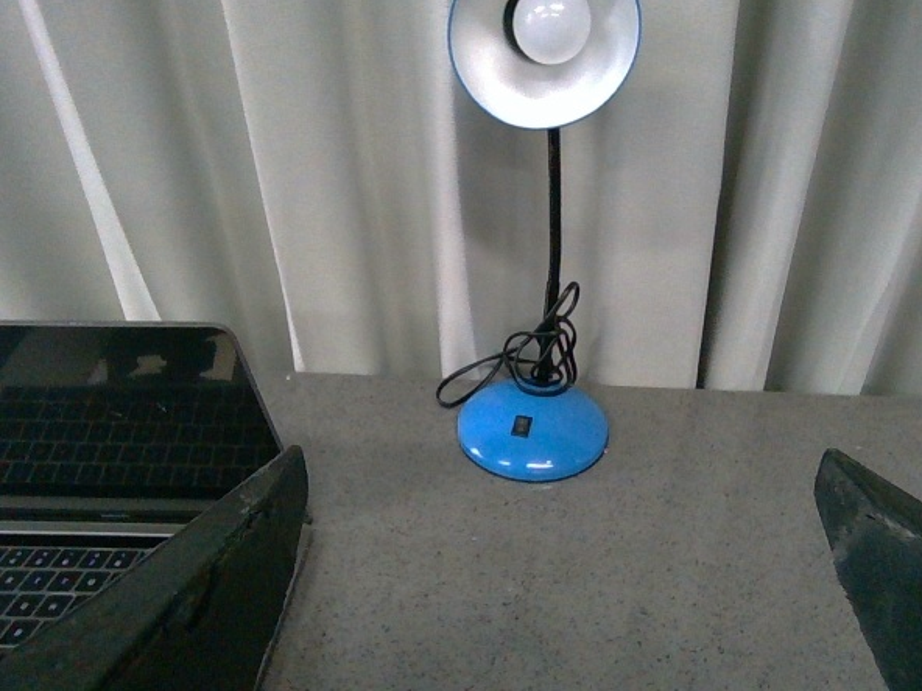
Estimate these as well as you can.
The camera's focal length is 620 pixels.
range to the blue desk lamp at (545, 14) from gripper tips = 33.7 centimetres
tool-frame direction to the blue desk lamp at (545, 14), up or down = up
